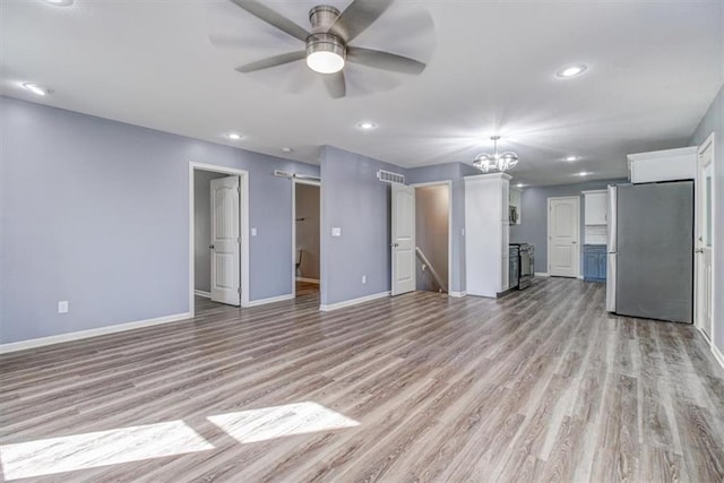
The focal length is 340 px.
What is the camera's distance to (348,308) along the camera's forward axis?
5.38 meters

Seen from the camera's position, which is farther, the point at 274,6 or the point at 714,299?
the point at 714,299

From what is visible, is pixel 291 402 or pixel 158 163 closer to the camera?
pixel 291 402

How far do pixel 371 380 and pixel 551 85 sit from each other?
302cm

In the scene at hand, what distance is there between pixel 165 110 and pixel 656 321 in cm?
655

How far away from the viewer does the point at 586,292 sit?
678cm

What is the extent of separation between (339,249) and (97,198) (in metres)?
3.12

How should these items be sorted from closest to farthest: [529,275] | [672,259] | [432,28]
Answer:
1. [432,28]
2. [672,259]
3. [529,275]

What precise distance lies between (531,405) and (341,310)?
10.6 feet

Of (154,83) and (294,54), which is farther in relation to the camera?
(154,83)

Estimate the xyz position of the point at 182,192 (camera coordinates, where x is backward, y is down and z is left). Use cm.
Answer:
(-468, -66, 245)

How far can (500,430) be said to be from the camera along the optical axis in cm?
204

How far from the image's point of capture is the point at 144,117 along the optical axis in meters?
3.94

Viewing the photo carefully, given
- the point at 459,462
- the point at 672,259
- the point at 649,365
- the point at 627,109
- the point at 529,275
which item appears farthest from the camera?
the point at 529,275

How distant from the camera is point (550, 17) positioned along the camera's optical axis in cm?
212

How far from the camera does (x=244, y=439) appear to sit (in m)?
1.97

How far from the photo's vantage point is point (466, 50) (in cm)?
251

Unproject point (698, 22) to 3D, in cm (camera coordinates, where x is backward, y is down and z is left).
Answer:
(-218, -139, -213)

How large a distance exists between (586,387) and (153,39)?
403cm

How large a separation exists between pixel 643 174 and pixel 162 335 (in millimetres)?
6553

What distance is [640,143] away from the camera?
5.12 m

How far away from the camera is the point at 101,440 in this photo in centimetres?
196

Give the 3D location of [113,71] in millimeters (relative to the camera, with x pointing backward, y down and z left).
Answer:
(-2852, -1409, 2062)
